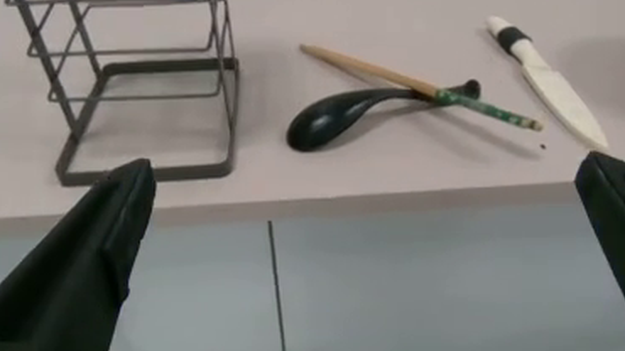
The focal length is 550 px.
depth reading for the point at (x=206, y=248): 0.393 m.
the point at (x=499, y=240) z-depth: 0.407 m.
true distance the point at (x=348, y=154) to the point at (x=575, y=41): 0.284 m.
